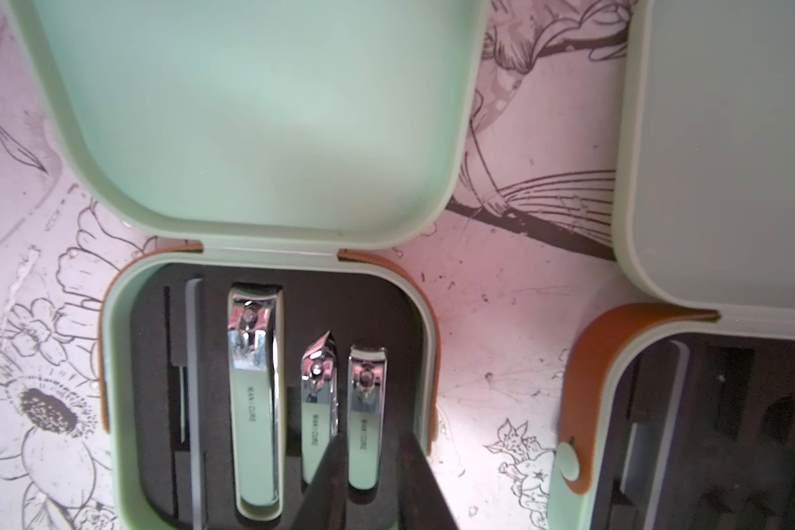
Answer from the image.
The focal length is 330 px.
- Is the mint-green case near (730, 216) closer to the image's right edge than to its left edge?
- Yes.
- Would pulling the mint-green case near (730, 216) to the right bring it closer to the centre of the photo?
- No.
